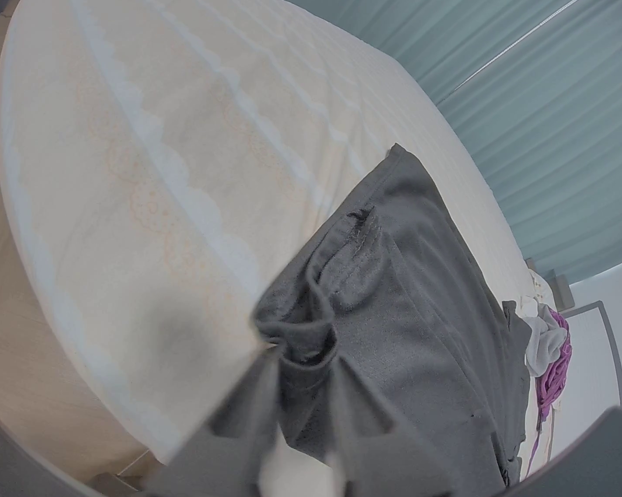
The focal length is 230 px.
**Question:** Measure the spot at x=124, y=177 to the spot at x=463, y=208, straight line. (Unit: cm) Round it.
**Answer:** roughly 50 centimeters

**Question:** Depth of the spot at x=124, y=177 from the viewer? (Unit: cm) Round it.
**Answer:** roughly 8 centimeters

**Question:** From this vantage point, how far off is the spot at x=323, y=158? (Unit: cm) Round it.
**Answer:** roughly 17 centimeters

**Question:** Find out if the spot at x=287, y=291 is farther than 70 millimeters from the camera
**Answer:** yes

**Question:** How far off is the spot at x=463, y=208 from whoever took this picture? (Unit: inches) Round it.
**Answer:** roughly 16 inches

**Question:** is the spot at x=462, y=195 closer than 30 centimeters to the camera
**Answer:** no

